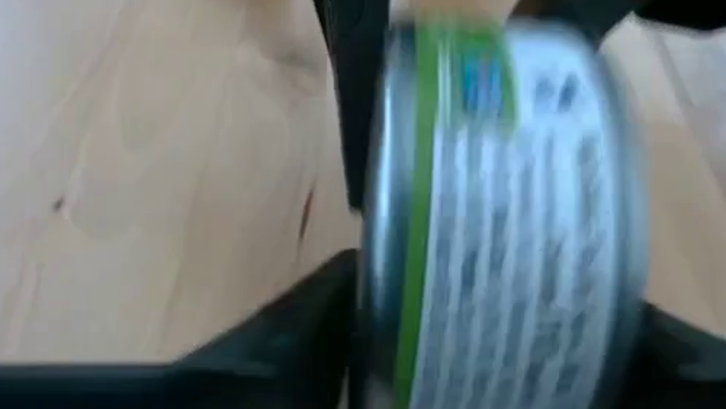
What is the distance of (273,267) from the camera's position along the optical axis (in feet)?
0.59

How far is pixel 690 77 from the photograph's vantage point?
325 millimetres

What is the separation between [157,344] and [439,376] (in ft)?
0.42

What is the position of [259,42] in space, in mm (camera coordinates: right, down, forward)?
(-53, -84, 247)

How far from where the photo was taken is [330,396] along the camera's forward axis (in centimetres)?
7.9

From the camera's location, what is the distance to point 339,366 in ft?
0.28

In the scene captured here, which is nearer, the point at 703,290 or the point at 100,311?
the point at 100,311

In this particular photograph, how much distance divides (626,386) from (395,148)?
4.6 cm

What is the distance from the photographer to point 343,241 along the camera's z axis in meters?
0.19

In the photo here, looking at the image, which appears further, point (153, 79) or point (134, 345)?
point (153, 79)

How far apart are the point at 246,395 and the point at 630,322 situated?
1.91 inches

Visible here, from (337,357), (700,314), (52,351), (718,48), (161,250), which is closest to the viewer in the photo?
(337,357)

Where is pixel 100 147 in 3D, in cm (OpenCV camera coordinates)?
(-10.4, -2.3, 19.4)

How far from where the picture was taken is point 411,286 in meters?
0.06

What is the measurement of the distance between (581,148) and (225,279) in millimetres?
144

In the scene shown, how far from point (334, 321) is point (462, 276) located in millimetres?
30

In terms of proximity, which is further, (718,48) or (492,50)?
(718,48)

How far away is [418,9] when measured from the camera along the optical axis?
29.3cm

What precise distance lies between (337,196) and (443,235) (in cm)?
14.8

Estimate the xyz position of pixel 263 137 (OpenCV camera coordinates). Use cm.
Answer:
(-4.4, -3.0, 21.4)

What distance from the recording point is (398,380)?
0.06 m

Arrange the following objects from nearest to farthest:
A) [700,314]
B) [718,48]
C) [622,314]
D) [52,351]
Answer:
[622,314] → [52,351] → [700,314] → [718,48]

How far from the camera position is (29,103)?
0.651 ft
